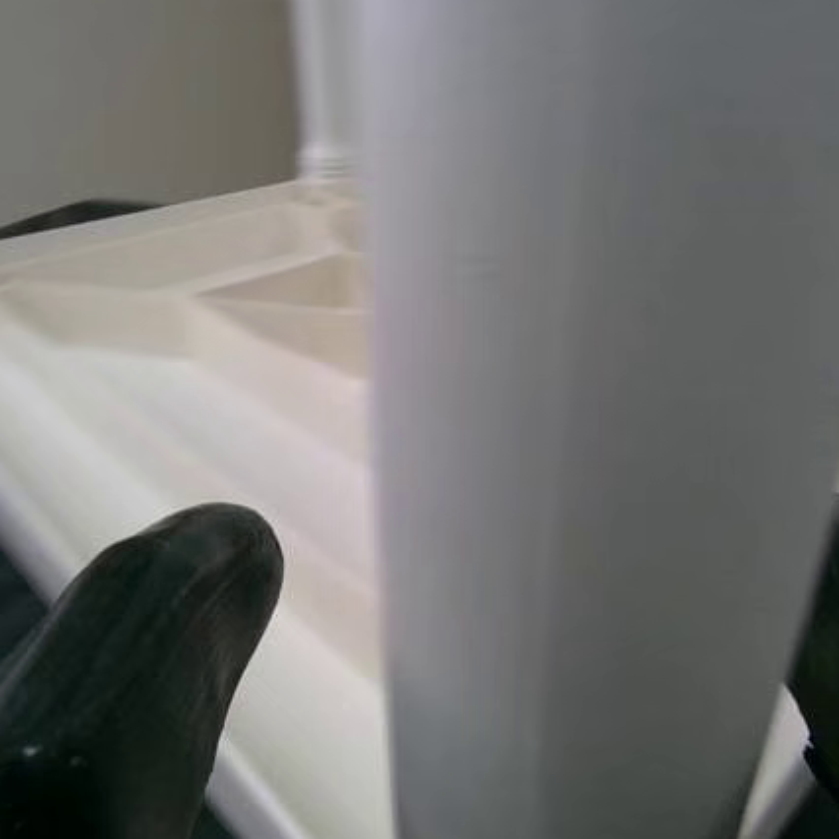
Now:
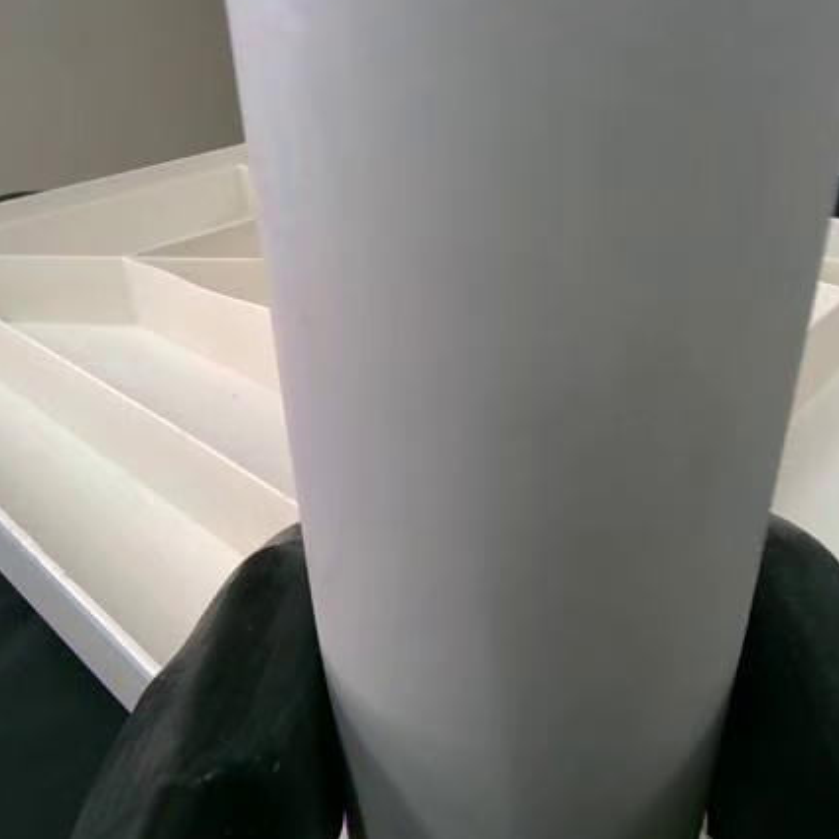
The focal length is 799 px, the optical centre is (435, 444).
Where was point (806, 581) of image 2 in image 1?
on the gripper
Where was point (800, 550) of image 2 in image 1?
on the gripper
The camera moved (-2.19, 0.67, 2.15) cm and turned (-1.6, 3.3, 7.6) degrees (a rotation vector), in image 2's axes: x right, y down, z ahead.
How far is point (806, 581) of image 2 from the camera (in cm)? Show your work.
In image 1: it moves with the camera, so can't triangulate
Depth by eye: about 6.7 cm
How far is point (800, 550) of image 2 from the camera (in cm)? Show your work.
In image 1: it moves with the camera, so can't triangulate
Depth by eye: about 7.1 cm
